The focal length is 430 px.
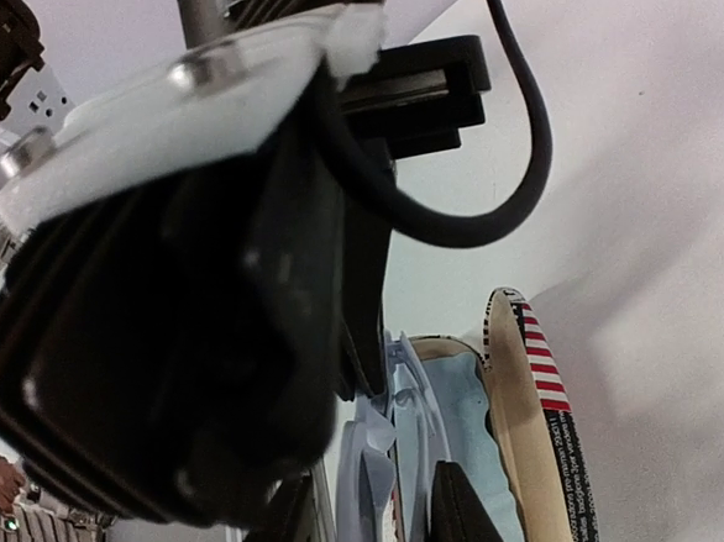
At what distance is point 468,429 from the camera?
0.210 metres

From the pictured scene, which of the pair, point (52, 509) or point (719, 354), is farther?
point (52, 509)

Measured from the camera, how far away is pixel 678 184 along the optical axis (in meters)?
0.188

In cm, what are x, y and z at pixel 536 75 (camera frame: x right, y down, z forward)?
(14.5, -16.2, 30.8)

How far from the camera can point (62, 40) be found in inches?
14.57

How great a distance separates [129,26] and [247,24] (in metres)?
0.475

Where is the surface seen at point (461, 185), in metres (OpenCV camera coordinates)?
(0.076, -0.066, 0.317)

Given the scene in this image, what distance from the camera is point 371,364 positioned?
0.429ft

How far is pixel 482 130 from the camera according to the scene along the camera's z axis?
328 millimetres

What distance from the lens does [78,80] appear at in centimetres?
41.9

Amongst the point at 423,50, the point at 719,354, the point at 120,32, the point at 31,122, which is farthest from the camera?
the point at 120,32

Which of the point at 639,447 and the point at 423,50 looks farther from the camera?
the point at 639,447

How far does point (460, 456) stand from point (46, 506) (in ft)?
3.287

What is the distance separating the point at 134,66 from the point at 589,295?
1.803 feet

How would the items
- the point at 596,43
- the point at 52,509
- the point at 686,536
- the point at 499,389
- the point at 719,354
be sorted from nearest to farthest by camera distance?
1. the point at 686,536
2. the point at 719,354
3. the point at 499,389
4. the point at 596,43
5. the point at 52,509

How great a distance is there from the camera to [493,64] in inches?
14.01

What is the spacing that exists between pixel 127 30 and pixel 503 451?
569mm

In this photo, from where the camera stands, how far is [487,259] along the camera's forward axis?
0.270 m

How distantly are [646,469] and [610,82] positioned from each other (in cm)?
25.3

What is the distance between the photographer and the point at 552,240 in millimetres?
239

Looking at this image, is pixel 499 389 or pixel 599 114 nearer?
pixel 499 389

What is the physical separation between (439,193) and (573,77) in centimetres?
14.5

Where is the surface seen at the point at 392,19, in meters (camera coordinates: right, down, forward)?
(0.040, -0.334, 0.496)
